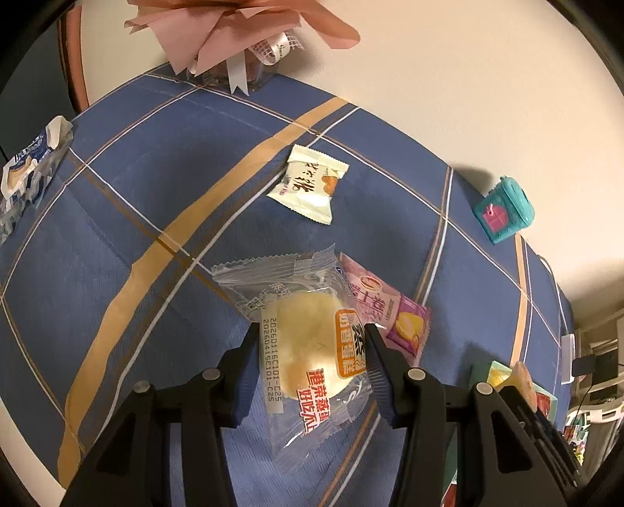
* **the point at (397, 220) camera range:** 25.2 cm
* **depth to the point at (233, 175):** 22.2 cm
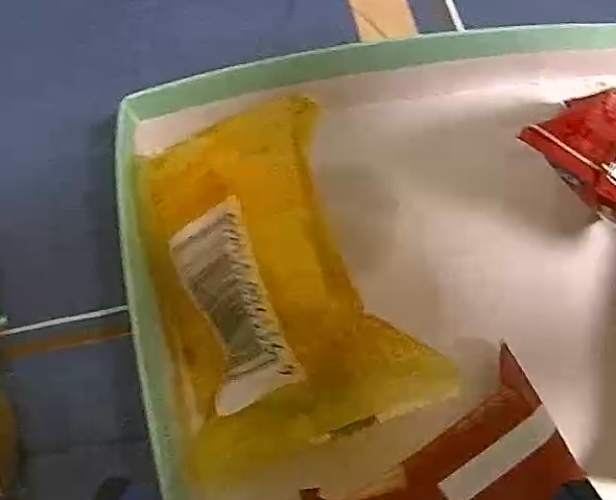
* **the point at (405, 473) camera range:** 13.7 cm
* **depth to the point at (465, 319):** 18.0 cm
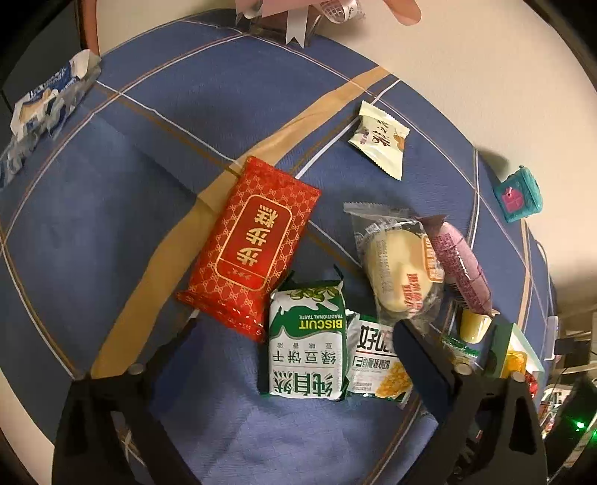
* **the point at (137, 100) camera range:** 15.0 cm
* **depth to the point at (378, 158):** 18.9 cm
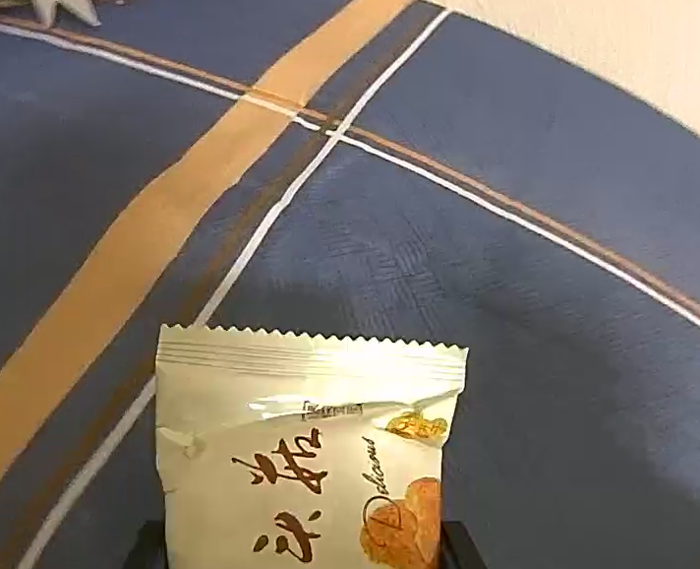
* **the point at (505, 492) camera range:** 15.5 cm
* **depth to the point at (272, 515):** 9.6 cm
